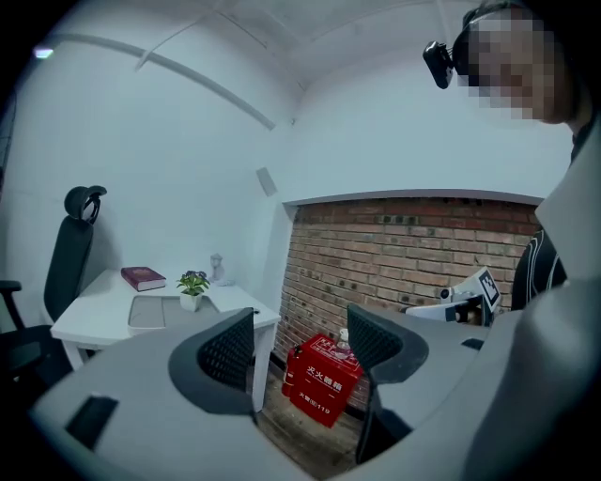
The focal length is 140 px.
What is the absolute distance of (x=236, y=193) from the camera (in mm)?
939

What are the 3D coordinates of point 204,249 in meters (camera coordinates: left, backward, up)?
(0.618, -0.806, -0.060)

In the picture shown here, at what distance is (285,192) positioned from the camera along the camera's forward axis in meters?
1.076

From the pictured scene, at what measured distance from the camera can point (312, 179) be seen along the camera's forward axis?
92.0cm

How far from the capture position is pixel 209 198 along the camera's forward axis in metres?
0.804

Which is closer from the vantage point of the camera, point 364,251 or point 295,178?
point 364,251

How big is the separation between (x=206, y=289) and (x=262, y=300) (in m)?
0.455

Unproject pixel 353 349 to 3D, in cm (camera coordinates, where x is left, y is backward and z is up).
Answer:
(-3.4, -7.6, -7.1)

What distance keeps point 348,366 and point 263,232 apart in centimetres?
100.9

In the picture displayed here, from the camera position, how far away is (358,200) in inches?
33.19

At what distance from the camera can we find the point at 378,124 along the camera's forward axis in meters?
0.655

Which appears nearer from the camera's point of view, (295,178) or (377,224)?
(377,224)

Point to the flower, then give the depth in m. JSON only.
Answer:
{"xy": [192, 287], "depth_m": 0.413}

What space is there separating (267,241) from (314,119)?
1.137 meters

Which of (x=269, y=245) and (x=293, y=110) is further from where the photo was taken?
(x=293, y=110)

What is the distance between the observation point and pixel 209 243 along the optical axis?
83.1 cm

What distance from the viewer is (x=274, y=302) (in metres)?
1.089

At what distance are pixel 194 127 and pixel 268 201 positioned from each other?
2.475 feet
